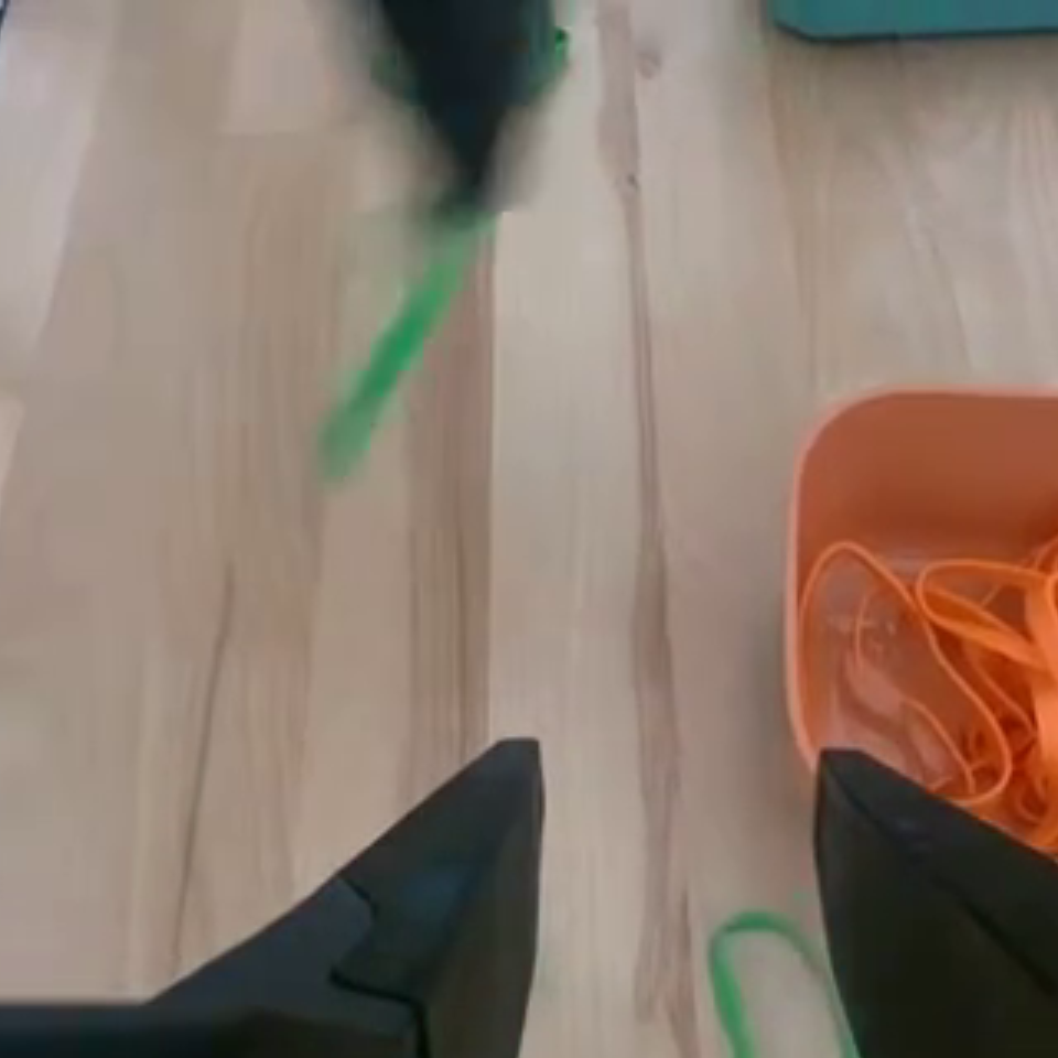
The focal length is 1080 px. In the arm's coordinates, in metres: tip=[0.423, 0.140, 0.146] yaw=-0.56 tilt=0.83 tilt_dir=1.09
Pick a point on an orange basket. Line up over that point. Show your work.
Orange basket: pixel (947, 474)
Going straight down, the gripper lands at: (691, 983)
Error right in the picture ≈ 0.065 m
Error up in the picture ≈ 0.111 m
Picture right, in the arm's axes = (cos(yaw), sin(yaw)) = (cos(-0.56), sin(-0.56)) = (0.847, -0.531)
Picture up, in the arm's axes = (-sin(yaw), cos(yaw)) = (0.531, 0.847)
Move = error right * picture right + error up * picture up = 0.065 * (0.847, -0.531) + 0.111 * (0.531, 0.847) = (0.114, 0.060) m
Goal = tip + move = (0.423, 0.140) + (0.114, 0.060) = (0.537, 0.200) m
Distance to move = sqrt(0.114^2 + 0.060^2) = 0.129 m
Lined up to begin with (within 0.02 m)? 0.129 >= 0.02, so no
